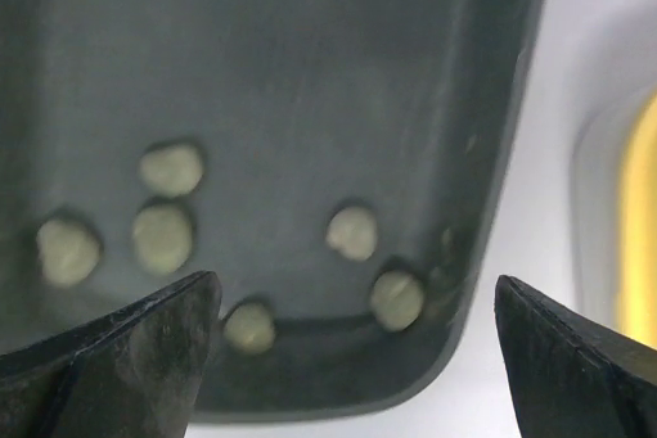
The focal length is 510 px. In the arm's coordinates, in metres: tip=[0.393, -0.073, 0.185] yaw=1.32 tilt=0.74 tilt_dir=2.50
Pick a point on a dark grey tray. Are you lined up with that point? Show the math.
Dark grey tray: pixel (334, 53)
Going straight down, the gripper lands at: (291, 203)
Gap right in the image ≈ 0.029 m
Gap up in the image ≈ 0.089 m
Image right, in the arm's axes = (cos(yaw), sin(yaw)) = (cos(1.32), sin(1.32)) = (0.248, 0.969)
Image up, in the arm's axes = (-sin(yaw), cos(yaw)) = (-0.969, 0.248)
Move = gap right × image right + gap up × image up = 0.029 × (0.248, 0.969) + 0.089 × (-0.969, 0.248) = (-0.079, 0.050) m
Target = tip + move = (0.393, -0.073) + (-0.079, 0.050) = (0.314, -0.023) m
Distance to move = √((-0.079)² + 0.050²) = 0.093 m
Lined up (within 0.02 m)? 0.093 ≥ 0.02, so no
